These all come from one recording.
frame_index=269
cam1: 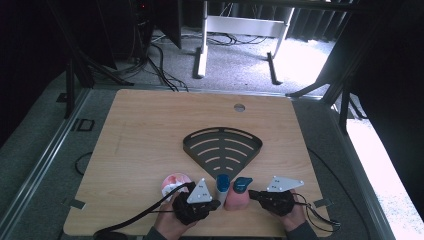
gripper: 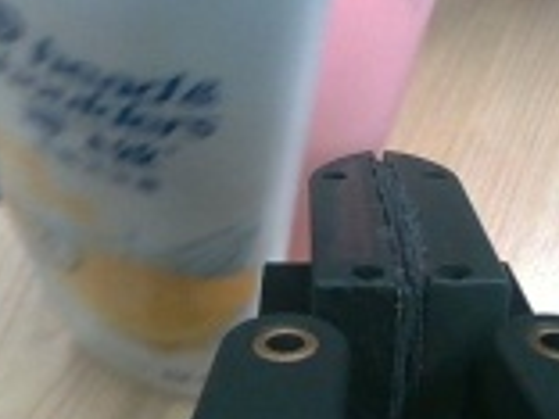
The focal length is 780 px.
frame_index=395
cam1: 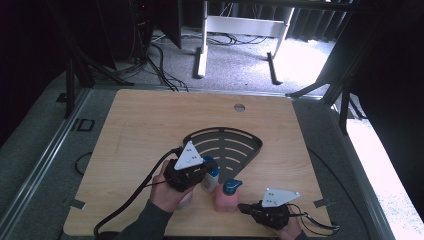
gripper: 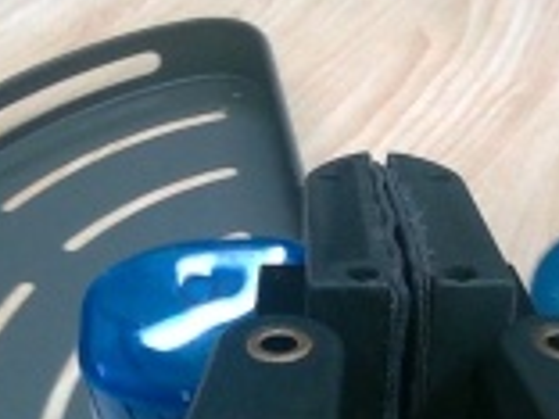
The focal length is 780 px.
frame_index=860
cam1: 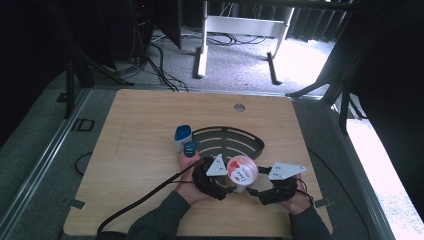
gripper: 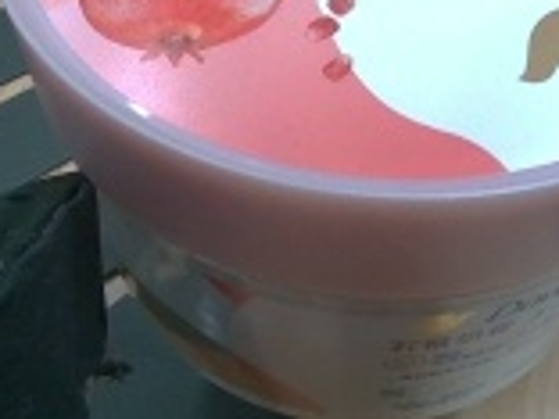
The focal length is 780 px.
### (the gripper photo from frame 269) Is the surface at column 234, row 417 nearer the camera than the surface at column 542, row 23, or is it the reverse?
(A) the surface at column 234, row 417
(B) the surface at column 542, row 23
A

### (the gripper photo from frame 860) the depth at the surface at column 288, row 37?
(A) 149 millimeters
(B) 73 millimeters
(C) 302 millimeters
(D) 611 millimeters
B

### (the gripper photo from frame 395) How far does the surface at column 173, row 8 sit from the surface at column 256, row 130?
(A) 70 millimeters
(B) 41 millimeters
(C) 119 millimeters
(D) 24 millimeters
C

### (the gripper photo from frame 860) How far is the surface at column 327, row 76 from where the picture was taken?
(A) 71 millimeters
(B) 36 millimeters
A

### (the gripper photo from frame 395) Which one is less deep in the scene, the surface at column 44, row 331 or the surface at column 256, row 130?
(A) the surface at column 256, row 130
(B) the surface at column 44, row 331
B

